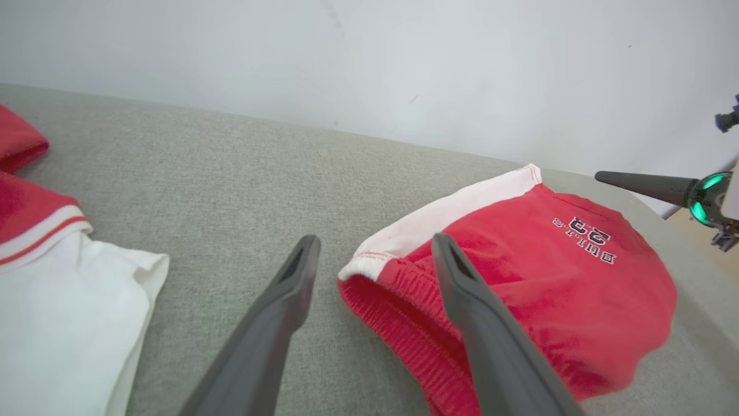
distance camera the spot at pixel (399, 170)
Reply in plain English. 10.6 inches or so.
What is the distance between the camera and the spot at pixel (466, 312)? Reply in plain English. It's about 3.0 inches away.
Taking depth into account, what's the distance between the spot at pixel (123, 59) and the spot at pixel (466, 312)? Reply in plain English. The distance is about 19.4 inches.
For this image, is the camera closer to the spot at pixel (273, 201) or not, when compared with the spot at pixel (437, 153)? yes
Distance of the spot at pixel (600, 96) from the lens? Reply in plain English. Somewhere near 23.0 inches.
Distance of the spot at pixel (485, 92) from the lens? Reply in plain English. Depth: 20.1 inches.
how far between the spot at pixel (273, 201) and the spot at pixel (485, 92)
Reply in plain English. Somewhere around 18.9 inches.
